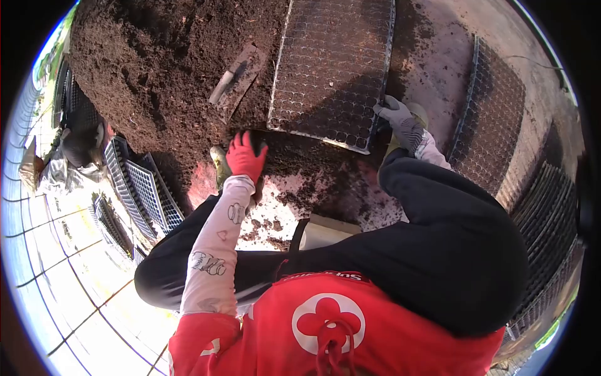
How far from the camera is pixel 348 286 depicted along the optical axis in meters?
0.195

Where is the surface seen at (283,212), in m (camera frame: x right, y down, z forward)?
(-0.046, 0.044, 0.641)

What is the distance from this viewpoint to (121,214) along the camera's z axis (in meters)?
1.051

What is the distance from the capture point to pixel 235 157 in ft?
1.540

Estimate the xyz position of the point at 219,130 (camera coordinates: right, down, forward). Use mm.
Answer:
(-247, -218, 549)

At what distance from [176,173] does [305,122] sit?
547 millimetres

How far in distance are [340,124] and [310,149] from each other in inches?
4.15

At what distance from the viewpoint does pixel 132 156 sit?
2.053ft

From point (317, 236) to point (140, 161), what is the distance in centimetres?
79.4

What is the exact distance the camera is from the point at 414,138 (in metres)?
0.315

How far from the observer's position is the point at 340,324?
167 millimetres

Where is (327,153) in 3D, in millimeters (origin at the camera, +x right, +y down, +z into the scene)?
(80, -119, 489)

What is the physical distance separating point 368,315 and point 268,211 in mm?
530

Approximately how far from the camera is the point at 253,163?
465 mm

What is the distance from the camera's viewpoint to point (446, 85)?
0.334 meters

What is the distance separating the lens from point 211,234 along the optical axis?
12.57 inches

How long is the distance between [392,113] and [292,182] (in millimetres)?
351
